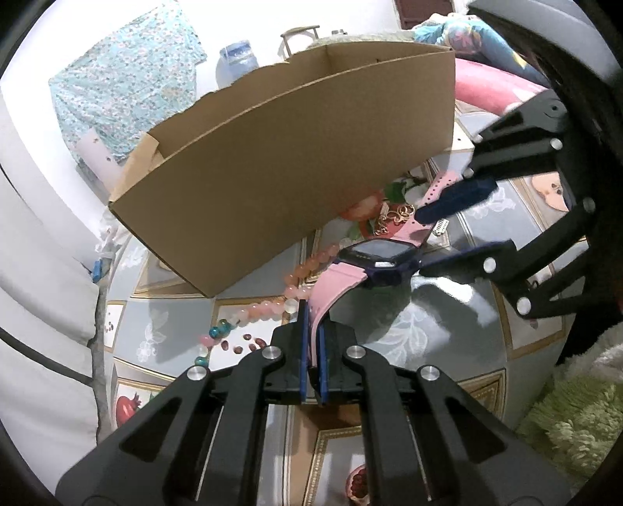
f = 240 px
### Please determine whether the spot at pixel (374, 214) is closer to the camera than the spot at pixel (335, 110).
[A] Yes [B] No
[B]

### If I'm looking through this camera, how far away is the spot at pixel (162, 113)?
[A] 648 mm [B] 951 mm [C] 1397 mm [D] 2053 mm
[C]

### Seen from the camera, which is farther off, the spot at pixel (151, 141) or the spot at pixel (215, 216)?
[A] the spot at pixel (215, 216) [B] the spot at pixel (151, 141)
[B]

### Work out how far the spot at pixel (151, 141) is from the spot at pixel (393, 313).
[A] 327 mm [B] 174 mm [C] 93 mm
[A]

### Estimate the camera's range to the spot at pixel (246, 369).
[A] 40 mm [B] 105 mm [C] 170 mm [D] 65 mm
[D]

